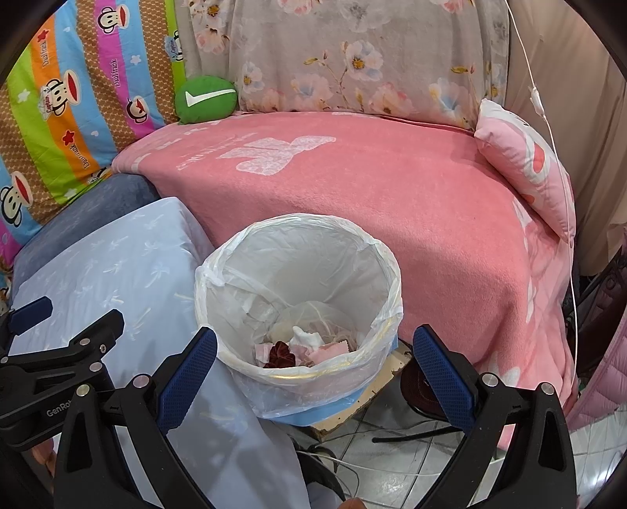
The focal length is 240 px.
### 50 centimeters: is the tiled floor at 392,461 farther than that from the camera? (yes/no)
yes

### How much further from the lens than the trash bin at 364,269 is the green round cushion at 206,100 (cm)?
61.0 centimeters

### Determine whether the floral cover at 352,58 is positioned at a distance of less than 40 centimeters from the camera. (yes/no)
no

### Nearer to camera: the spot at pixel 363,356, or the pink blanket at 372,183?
the spot at pixel 363,356

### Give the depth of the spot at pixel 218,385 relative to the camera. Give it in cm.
19.9 centimeters

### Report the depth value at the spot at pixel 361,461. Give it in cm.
63.4 centimeters

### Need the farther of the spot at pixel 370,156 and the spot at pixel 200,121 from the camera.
the spot at pixel 200,121

